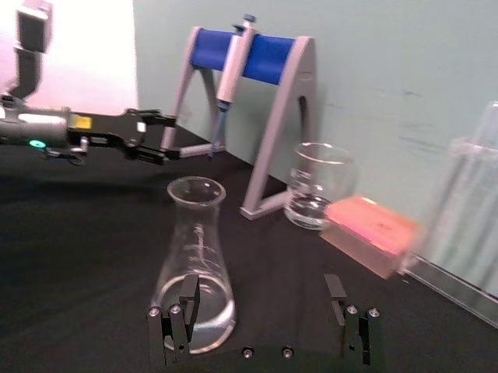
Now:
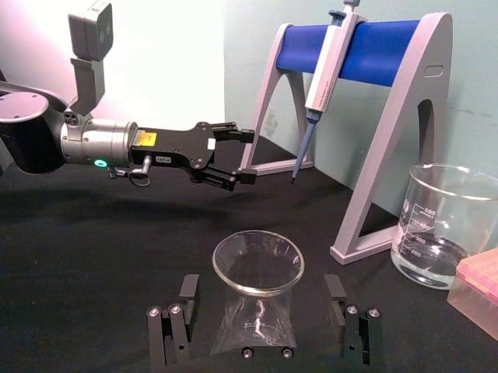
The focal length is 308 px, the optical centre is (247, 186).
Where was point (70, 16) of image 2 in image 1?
[19, 13]
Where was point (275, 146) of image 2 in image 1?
[189, 133]
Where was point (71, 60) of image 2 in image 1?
[16, 49]
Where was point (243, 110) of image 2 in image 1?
[158, 100]
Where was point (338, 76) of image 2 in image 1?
[242, 75]
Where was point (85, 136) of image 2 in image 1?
[21, 118]
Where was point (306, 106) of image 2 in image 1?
[218, 97]
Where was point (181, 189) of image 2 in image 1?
[107, 171]
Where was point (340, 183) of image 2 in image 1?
[246, 161]
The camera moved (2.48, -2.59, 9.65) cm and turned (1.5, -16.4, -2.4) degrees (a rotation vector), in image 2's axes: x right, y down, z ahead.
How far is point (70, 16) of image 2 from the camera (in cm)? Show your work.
Same point in image 1: (19, 13)
Lens distortion: small
Corrected for the turn = (19, 13) rotated by (-1.5, 16.4, 2.4) degrees = (142, 41)
Disparity in x = 142 - 70 = 72 px
Pixels from centre = 142 - 247 = -105 px
Depth = (focal length * move right - pixels from centre * move ahead) / disparity = (308 * 2.48 - (-105) * 9.65) / 72 = (763.84 - (-1013.25)) / 72 = 1777.09 / 72 = 24.7 cm
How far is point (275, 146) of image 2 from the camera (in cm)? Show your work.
Same point in image 1: (189, 133)
Lens distortion: small
Corrected for the turn = (189, 133) rotated by (-1.5, 16.4, 2.4) degrees = (280, 141)
Disparity in x = 280 - 275 = 5 px, too small to triangulate
Depth: about 78.1 cm
